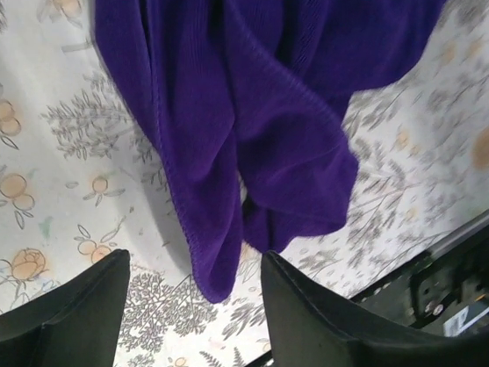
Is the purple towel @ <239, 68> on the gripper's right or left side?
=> right
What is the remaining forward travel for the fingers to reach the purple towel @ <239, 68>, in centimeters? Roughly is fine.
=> 7
